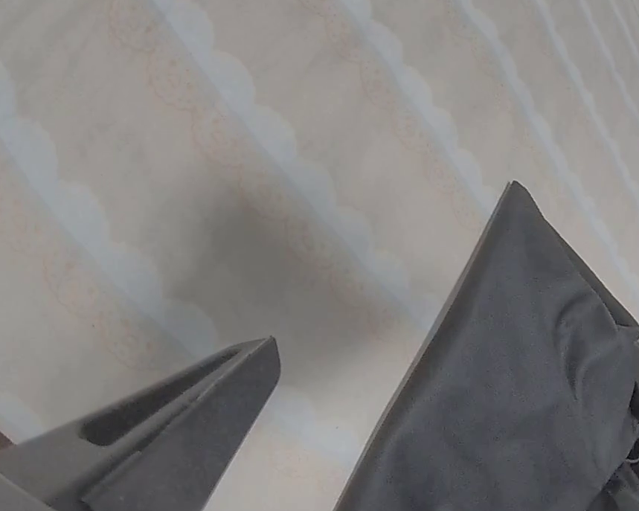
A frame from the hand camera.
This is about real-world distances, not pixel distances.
The distance from the spot at (214, 317) to the spot at (326, 366) is 54 mm.
The spot at (166, 107) appears at a camera distance of 147 mm.
Weighing the spot at (214, 317) against the spot at (373, 425) for camera distance, the nearer is the spot at (214, 317).
The distance separating the spot at (503, 384) and the spot at (426, 323) is roughly 64 mm.
Of the spot at (326, 366) and the spot at (503, 384), the one nearer the lens is the spot at (326, 366).
Looking through the camera, the spot at (515, 320) is about 209 mm away.
